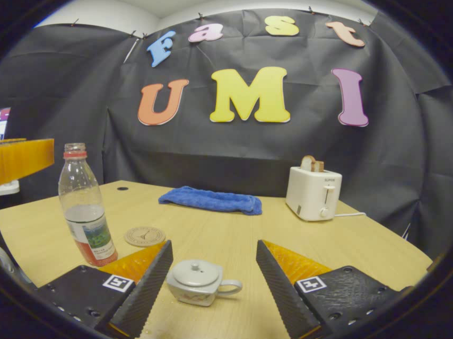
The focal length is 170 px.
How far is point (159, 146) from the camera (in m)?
0.836
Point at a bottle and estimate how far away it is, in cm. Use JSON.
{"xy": [80, 197], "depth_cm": 16.0}
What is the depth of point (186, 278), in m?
0.145
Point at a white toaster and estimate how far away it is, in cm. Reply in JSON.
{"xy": [313, 188], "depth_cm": 42.3}
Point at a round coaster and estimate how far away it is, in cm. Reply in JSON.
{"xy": [141, 236], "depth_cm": 32.5}
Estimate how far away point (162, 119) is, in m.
0.844
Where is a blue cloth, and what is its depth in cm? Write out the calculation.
Position in the image: (219, 202)
Opposite edges: (166, 193), (261, 207)
Apparent span = sqrt((261 - 166)^2 + (207 - 193)^2) = 96 px
Actual span ≈ 35.3 cm
Depth = focal length * actual span / apparent span = 170 * 35.3 / 96 = 62.5 cm
